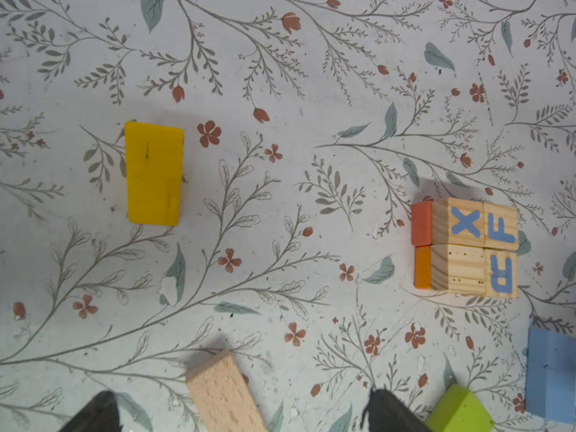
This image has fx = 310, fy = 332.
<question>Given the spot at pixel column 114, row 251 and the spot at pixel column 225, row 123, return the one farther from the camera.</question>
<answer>The spot at pixel column 225, row 123.</answer>
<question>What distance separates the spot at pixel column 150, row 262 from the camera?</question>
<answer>Roughly 0.175 m.</answer>
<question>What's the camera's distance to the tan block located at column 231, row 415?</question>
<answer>Roughly 0.164 m.</answer>
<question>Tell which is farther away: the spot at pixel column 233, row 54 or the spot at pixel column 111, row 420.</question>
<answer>The spot at pixel column 233, row 54.</answer>
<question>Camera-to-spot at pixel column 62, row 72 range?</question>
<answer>Roughly 0.174 m.</answer>
